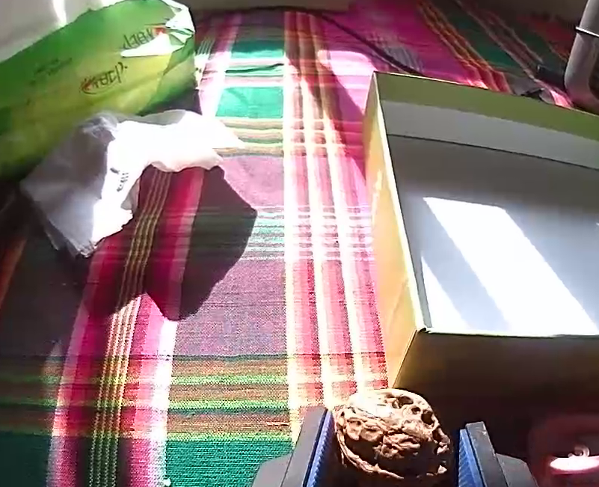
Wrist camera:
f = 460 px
What's the camera's distance to the spot at <299, 481>? (in millimeters) A rough figure will do.
82
Which of the walnut @ <392, 451> or the spot at <241, 425> is the shorter distance from the camera?
walnut @ <392, 451>
Estimate how far from the lens the spot at <250, 391> is. (in millimeters) A rough figure will do.
131
Report the depth difference of the spot at <259, 236> with respect to the spot at <570, 335>. (in millimeters) A rough figure will do.
71
Depth comparison between the spot at <224, 17> and the spot at <333, 420>: which is farther?
spot at <224, 17>
